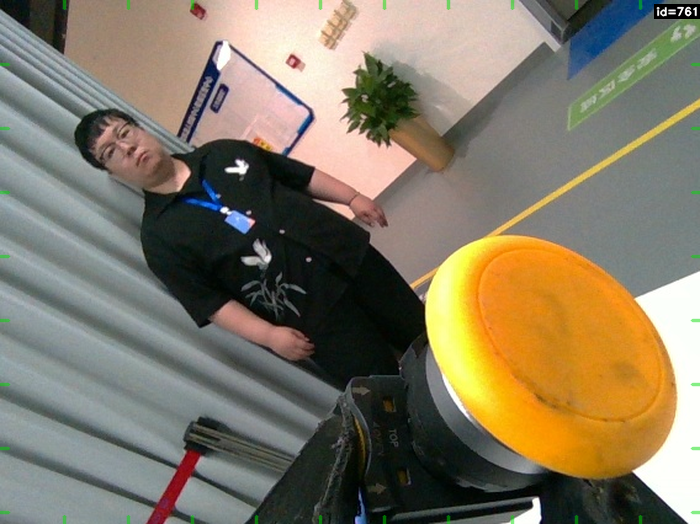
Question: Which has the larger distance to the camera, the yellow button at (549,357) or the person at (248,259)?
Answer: the person

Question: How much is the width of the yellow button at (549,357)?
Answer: 0.040 m

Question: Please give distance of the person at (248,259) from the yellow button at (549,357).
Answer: 1.268 m

